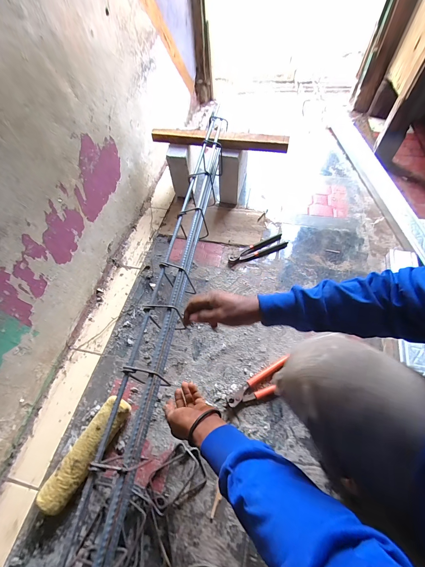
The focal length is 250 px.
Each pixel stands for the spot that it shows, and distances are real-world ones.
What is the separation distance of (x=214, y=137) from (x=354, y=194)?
0.631 meters

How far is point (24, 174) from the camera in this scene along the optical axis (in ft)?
1.686

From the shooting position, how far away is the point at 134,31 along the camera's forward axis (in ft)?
2.771

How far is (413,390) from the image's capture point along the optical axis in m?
0.287

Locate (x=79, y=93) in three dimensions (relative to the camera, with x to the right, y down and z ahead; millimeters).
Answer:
(-334, -477, 620)

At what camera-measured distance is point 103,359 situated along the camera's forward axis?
27.74 inches

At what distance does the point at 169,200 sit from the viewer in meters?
1.097

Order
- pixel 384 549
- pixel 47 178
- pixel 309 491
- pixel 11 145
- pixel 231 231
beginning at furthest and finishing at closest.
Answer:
pixel 231 231 > pixel 47 178 > pixel 11 145 > pixel 309 491 > pixel 384 549

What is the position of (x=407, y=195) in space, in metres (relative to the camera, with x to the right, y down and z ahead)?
(0.810, -0.366, 1.025)

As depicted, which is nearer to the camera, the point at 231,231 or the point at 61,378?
the point at 61,378

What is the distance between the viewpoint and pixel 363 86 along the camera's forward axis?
1407 millimetres

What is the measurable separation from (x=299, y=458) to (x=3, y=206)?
2.683 feet

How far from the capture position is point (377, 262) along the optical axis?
33.10 inches

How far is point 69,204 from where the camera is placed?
2.117ft

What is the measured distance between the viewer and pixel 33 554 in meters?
0.501

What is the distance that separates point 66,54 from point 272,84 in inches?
70.08

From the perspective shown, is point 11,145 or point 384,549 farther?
point 11,145

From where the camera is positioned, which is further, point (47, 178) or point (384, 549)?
point (47, 178)

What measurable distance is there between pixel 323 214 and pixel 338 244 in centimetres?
15.4

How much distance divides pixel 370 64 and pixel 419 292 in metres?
1.607

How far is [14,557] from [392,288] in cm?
86.4

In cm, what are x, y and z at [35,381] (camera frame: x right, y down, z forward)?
(-44.4, 24.6, 62.3)

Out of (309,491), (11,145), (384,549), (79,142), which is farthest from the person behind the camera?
(79,142)
